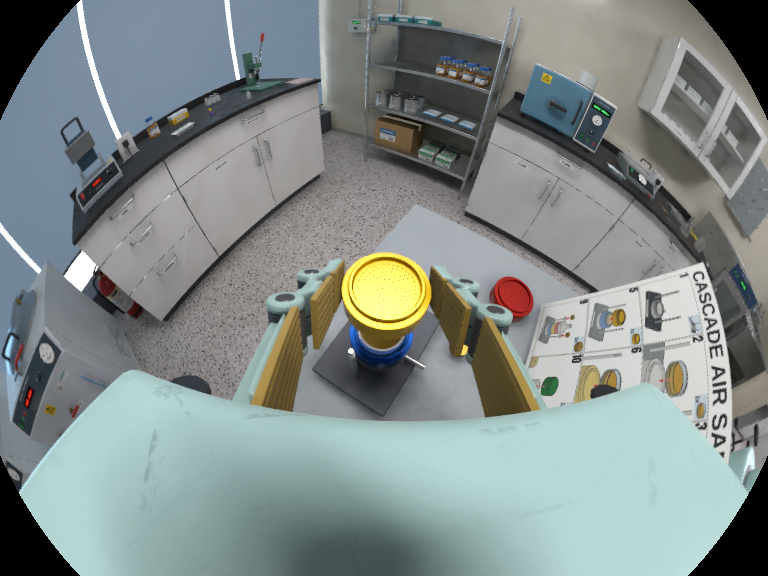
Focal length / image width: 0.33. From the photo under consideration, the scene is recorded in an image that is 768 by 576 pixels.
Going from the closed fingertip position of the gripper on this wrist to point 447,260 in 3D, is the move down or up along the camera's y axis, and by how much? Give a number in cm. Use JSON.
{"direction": "up", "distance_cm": 4.9}

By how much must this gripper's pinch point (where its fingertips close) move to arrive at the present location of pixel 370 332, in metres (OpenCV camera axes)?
(-0.014, 0.035, 0.002)

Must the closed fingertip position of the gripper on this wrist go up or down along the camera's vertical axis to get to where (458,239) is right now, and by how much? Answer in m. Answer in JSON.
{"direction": "up", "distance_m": 0.093}

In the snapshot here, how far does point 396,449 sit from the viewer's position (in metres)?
0.03

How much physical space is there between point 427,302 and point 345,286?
69 millimetres

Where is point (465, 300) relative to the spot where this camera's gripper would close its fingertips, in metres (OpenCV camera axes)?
(0.046, 0.007, -0.053)

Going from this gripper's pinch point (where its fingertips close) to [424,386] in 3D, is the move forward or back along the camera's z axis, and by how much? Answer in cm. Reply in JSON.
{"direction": "forward", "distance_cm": 11.8}

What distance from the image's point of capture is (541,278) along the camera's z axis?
42.7 cm

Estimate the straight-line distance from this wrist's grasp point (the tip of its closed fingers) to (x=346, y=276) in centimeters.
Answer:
3.9

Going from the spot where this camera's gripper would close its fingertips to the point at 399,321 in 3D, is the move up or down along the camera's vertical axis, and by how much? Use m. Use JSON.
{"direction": "down", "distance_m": 0.025}

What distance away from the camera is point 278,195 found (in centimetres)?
153.1

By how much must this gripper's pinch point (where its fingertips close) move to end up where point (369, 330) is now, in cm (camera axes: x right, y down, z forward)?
(-1.4, 3.3, -0.1)

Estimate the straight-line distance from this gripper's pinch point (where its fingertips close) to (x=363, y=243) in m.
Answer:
1.39

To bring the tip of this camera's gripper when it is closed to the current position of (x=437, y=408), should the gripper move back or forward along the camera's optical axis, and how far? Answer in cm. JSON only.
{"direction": "forward", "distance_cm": 10.2}

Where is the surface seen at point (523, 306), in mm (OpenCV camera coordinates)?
(225, 30, 365)

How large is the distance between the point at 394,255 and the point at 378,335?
0.07 m

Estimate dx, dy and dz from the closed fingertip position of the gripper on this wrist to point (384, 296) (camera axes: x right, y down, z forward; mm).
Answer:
(-2, 6, 6)

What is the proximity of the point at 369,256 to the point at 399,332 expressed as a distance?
7.4 centimetres

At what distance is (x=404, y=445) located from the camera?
0.03 metres

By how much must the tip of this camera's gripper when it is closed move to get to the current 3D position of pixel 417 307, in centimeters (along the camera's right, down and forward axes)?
(2.4, 1.5, -0.3)
